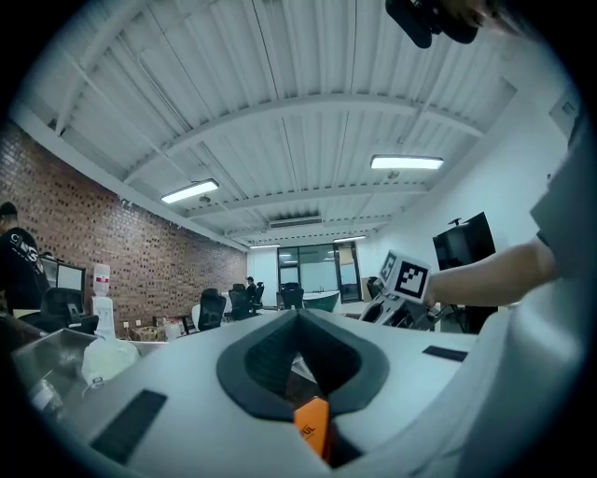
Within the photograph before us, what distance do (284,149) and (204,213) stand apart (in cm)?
297.4

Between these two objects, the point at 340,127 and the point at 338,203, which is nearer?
the point at 340,127

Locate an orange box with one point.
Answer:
[314, 427]

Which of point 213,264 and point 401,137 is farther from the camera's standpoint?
point 213,264

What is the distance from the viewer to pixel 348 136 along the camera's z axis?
1.975 meters

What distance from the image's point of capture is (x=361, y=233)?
5.307m

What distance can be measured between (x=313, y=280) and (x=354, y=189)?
12.137ft

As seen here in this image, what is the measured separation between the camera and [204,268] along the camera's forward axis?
436.9cm

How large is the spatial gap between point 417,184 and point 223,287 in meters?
7.667

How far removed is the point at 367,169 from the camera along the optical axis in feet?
8.992

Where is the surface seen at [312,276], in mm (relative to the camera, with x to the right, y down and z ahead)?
(523, 1577, 5448)

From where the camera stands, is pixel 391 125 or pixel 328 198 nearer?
pixel 391 125

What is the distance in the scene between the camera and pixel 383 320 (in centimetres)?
23.0

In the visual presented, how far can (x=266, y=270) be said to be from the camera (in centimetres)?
581.1

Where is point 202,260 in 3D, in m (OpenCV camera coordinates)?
(-3.368, 0.806, 4.339)

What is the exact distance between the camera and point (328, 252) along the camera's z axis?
550.1 centimetres

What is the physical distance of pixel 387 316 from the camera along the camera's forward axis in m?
0.229

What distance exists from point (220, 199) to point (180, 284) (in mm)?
2676
